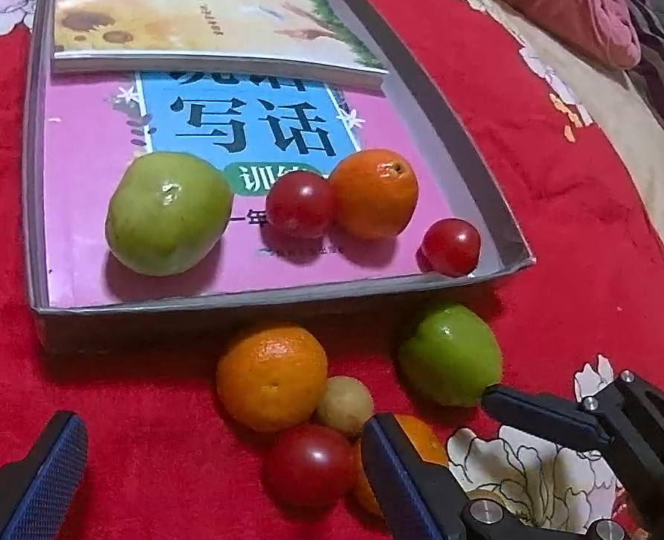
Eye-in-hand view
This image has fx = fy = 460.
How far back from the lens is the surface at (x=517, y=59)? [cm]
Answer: 43.7 cm.
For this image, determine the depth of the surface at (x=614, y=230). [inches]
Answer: 14.9 in.
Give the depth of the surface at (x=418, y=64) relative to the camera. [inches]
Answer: 11.1 in.
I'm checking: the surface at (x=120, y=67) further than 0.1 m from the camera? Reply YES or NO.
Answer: YES.
